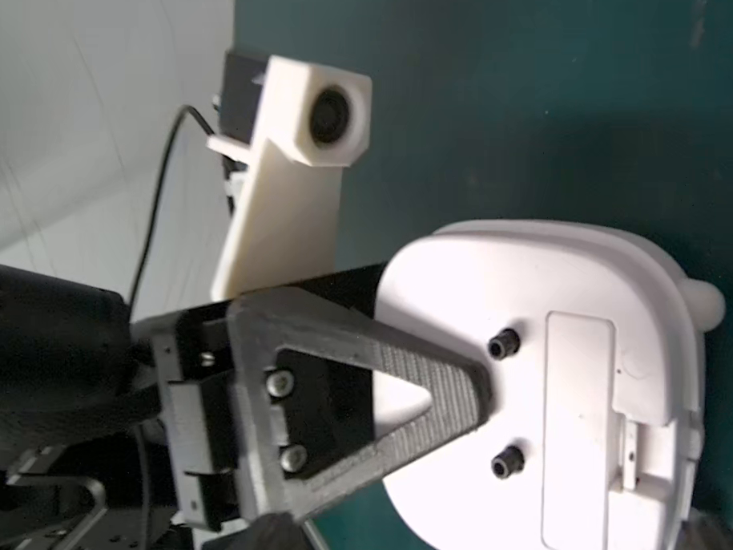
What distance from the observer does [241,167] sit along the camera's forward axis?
19.8 centimetres

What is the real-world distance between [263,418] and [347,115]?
85 mm

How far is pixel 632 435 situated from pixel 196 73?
646mm

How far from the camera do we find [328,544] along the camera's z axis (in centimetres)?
40.1

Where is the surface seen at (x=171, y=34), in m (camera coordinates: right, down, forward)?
(-0.212, -0.253, 0.643)

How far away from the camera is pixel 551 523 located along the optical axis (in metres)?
0.130

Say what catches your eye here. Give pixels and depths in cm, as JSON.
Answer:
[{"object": "flat white rectangular cover panel", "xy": [578, 430], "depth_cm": 12.1}]

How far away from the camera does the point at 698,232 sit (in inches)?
5.45

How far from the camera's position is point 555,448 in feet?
0.414

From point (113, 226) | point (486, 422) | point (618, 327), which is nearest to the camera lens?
point (618, 327)

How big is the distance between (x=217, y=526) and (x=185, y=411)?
3.7 cm

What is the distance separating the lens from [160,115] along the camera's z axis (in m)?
0.650

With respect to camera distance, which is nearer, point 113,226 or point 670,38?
point 670,38

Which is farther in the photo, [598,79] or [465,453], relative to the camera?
[598,79]

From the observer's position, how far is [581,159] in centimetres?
17.6

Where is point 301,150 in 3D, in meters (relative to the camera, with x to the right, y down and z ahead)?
(-0.017, -0.033, 0.157)

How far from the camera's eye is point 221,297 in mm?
180
